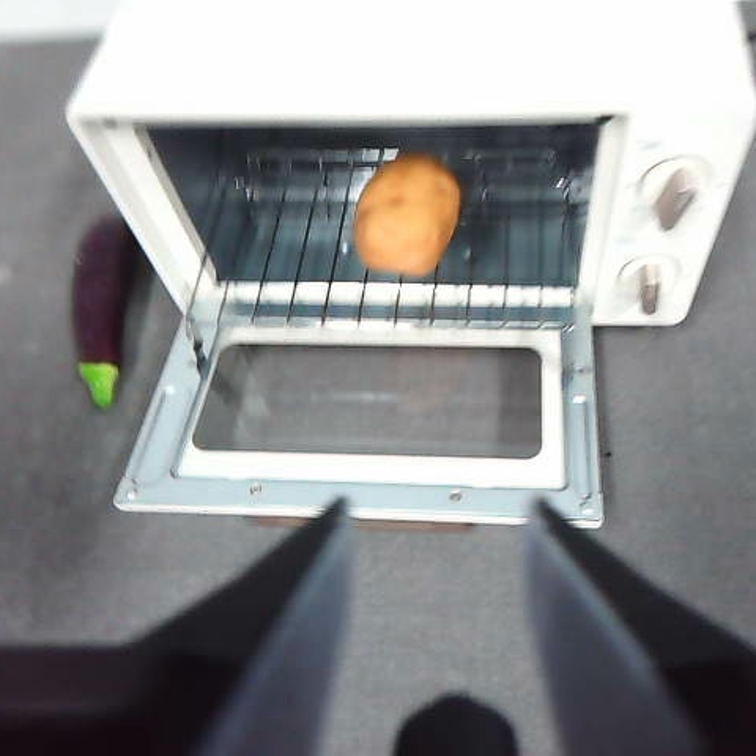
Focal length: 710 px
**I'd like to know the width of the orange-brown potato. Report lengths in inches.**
2.4

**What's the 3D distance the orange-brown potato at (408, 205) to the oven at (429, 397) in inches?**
5.8

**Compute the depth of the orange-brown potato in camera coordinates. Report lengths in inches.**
16.6

